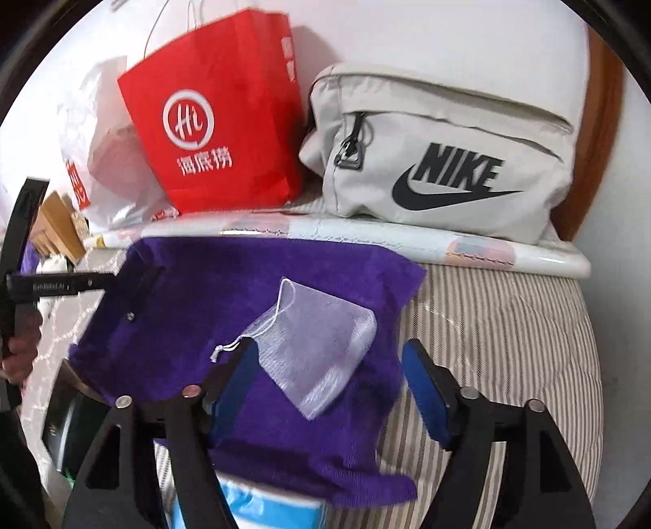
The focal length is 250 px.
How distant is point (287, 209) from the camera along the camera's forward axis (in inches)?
13.33

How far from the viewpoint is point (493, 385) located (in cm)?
17.1

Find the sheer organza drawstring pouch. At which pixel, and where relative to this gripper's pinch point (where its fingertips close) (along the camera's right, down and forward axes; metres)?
(321, 346), offset (-0.008, 0.015, 0.052)

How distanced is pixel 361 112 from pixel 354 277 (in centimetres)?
16.9

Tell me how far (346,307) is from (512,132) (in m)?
0.247

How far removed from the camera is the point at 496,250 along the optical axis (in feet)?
0.727

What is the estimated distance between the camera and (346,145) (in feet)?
0.787

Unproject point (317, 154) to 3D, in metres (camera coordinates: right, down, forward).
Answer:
(-0.016, -0.145, 0.274)

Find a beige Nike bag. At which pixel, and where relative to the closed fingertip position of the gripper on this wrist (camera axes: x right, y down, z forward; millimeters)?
(447, 154), offset (112, -154, 73)

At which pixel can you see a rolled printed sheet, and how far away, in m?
(407, 236), 0.239 m

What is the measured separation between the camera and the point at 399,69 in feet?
0.599

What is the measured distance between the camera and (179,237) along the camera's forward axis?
27.2cm

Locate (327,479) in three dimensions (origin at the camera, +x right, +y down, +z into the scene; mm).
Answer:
(-2, 119, 113)

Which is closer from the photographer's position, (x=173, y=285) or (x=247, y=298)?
(x=247, y=298)

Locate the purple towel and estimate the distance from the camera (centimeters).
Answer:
(195,293), 25.5 centimeters

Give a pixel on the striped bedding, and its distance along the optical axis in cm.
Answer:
(508, 346), 19.0 cm

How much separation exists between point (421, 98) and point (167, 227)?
34.8 centimetres

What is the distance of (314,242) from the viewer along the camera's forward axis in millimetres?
239

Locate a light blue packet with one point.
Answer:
[264, 508]

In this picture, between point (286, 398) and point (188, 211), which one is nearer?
point (286, 398)

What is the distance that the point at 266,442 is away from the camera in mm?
155

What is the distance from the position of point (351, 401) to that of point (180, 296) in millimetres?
224

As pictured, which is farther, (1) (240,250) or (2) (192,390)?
(1) (240,250)
